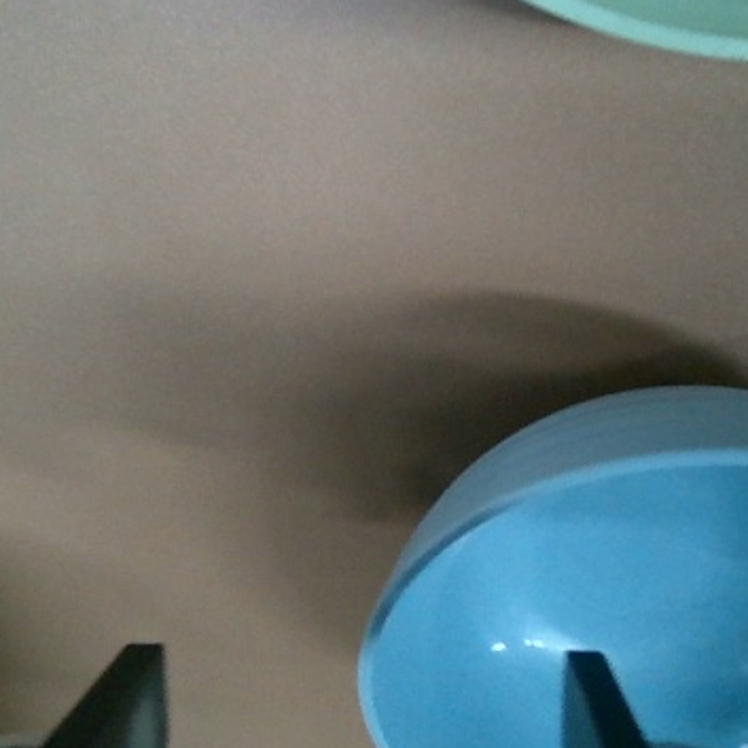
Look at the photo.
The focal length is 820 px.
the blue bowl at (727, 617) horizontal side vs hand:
Right
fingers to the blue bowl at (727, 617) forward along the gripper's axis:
47 mm
